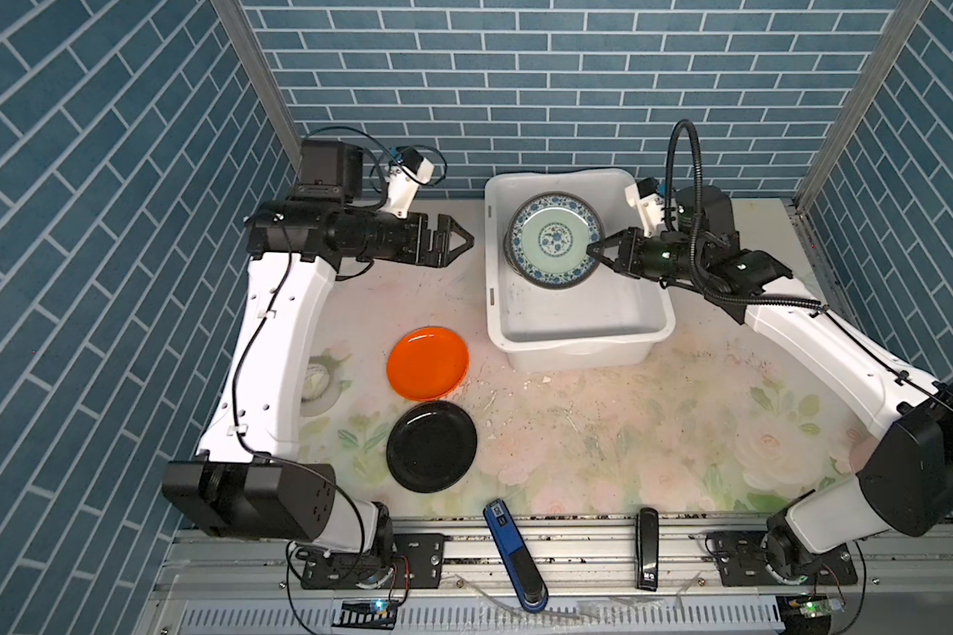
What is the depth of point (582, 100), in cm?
105.8
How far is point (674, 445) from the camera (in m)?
0.871
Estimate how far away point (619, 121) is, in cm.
109.6
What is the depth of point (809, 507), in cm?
61.6
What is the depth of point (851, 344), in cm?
49.5
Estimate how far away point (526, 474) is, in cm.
83.5
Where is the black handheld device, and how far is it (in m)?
(647, 520), 0.755 m
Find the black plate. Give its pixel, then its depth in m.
(432, 444), 0.856 m
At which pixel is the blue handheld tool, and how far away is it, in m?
(531, 592), 0.677 m
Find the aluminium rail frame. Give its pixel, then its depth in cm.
(923, 594), 76.8 cm
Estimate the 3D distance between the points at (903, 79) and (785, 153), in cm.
27.0
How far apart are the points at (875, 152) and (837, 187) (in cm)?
15.0
